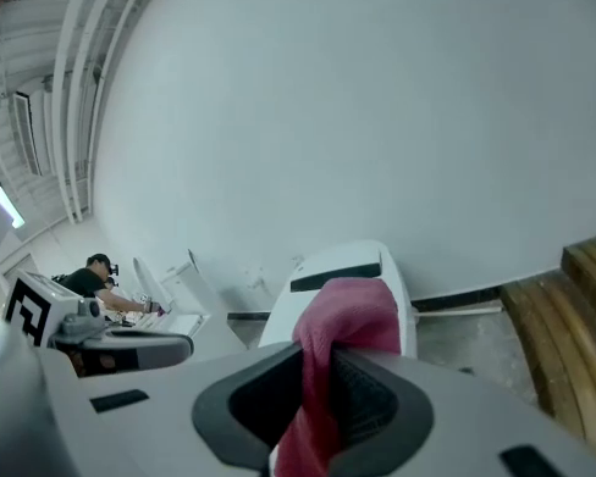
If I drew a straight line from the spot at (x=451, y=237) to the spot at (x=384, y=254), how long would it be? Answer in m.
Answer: 0.359
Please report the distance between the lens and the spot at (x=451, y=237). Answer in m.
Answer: 0.580
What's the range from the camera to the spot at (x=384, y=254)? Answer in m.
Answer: 0.495
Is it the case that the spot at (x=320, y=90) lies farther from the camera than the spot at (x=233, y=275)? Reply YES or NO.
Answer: NO.
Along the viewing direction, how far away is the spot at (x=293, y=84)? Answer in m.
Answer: 0.598
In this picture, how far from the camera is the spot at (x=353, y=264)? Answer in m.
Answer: 0.504
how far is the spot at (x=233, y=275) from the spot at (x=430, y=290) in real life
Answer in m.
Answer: 1.203
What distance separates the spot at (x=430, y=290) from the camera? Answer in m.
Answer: 0.705
